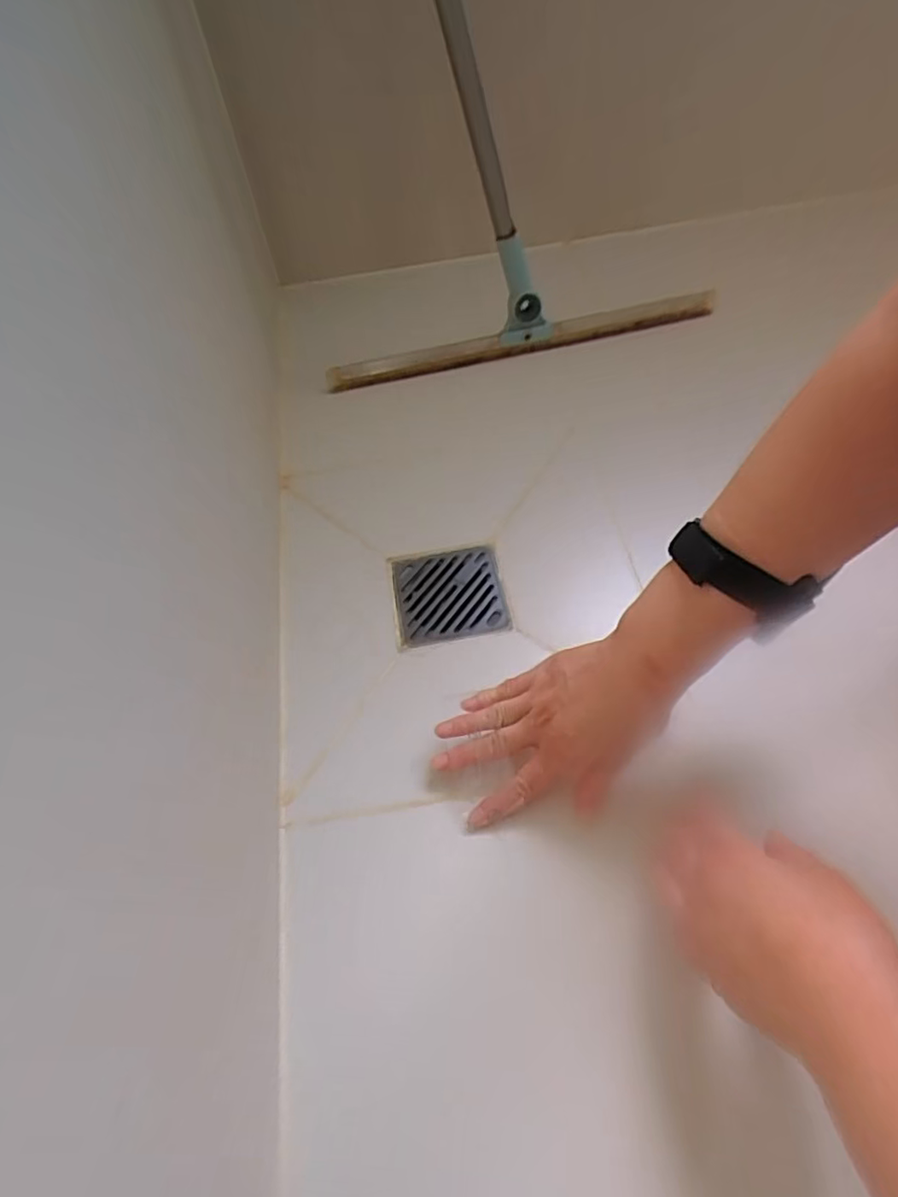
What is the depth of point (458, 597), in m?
0.549
